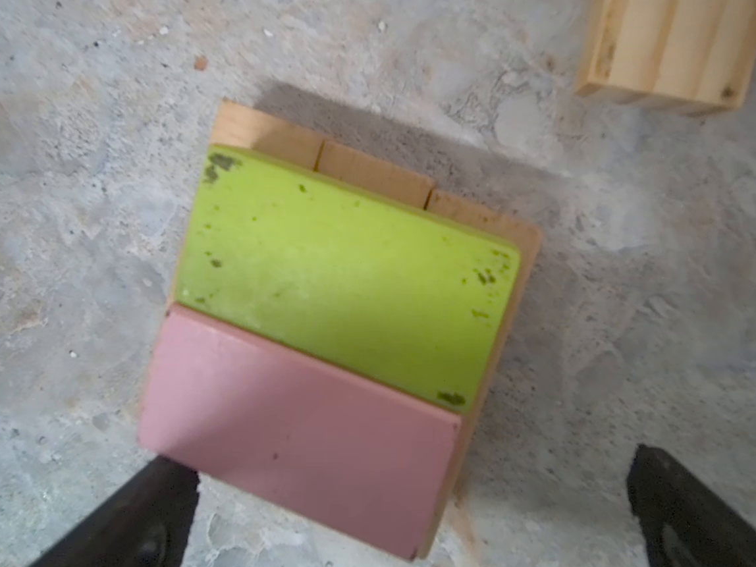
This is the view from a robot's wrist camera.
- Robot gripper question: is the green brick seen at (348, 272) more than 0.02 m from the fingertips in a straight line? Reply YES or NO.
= YES
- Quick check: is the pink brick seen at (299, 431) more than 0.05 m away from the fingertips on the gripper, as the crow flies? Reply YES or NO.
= NO
